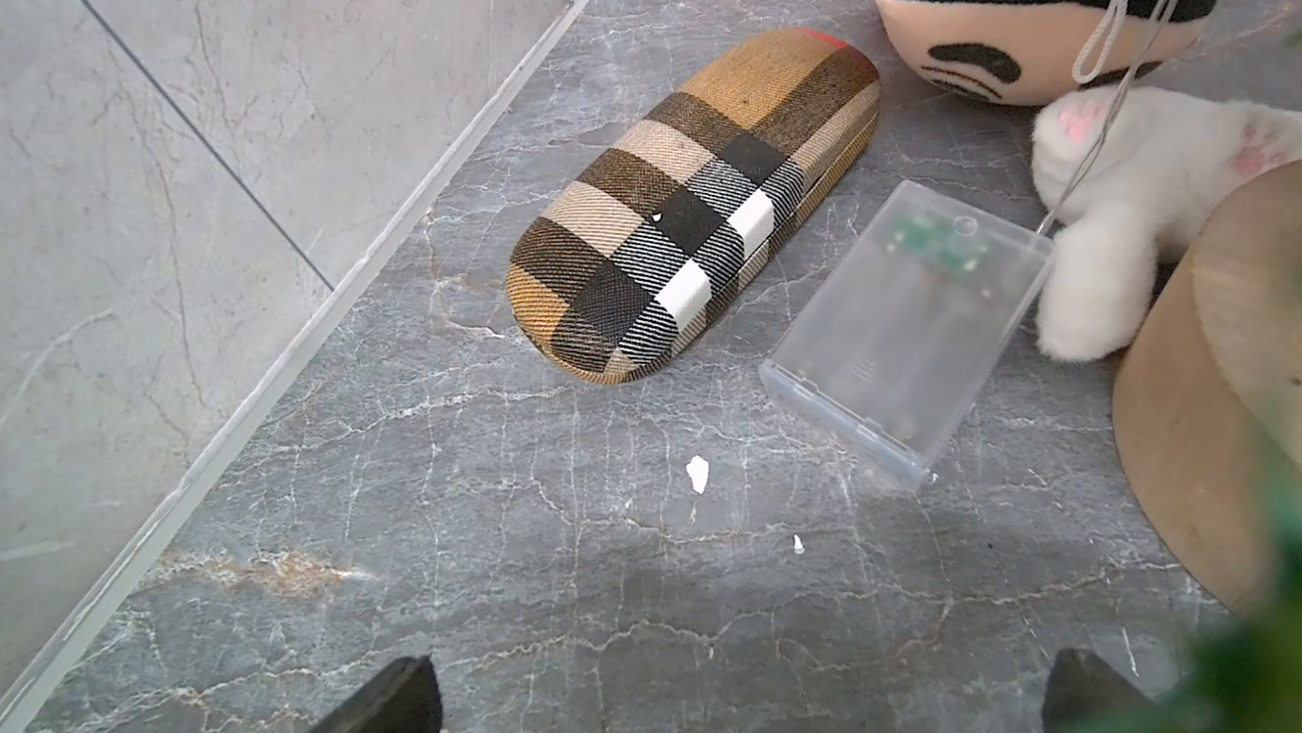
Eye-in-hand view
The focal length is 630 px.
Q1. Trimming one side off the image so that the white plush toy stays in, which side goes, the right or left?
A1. left

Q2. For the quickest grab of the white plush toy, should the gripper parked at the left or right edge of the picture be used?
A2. right

